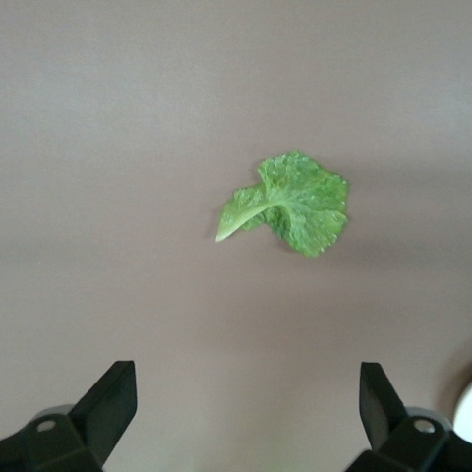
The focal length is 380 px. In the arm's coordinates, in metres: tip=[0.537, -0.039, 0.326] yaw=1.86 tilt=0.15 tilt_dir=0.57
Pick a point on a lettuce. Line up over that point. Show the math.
Lettuce: at (300, 199)
Spot straight below the gripper: (252, 228)
Gap right in the picture ≈ 0.060 m
Gap up in the picture ≈ 0.037 m
Picture right, in the arm's axes = (cos(yaw), sin(yaw)) = (cos(1.86), sin(1.86)) = (-0.285, 0.958)
Picture up, in the arm's axes = (-sin(yaw), cos(yaw)) = (-0.958, -0.285)
Move = gap right * picture right + gap up * picture up = 0.060 * (-0.285, 0.958) + 0.037 * (-0.958, -0.285) = (-0.053, 0.047) m
Target = tip + move = (0.537, -0.039) + (-0.053, 0.047) = (0.484, 0.008) m
Distance to move = sqrt((-0.053)^2 + 0.047^2) = 0.071 m
Lined up before the move (within 0.02 m)? 0.071 >= 0.02, so no
